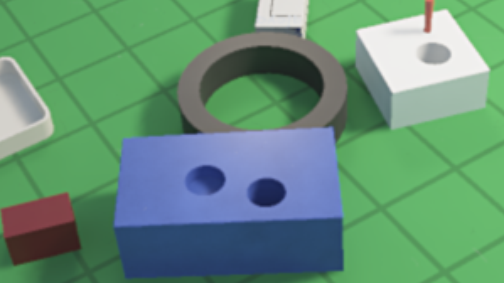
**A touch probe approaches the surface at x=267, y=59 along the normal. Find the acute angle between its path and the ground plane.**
0 degrees

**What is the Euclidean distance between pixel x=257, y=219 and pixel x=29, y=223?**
12.8 cm

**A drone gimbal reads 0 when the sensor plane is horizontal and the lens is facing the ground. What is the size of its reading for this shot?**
45 degrees

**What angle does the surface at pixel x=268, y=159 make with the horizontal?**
0 degrees

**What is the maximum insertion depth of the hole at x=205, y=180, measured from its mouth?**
0.9 cm

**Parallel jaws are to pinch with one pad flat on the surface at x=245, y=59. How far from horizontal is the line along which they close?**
0 degrees

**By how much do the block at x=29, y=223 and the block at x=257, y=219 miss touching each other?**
2.6 cm

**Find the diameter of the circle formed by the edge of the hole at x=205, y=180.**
2.2 cm

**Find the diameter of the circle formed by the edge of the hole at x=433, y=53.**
2.2 cm

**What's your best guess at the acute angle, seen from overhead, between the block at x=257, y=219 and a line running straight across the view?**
1 degree

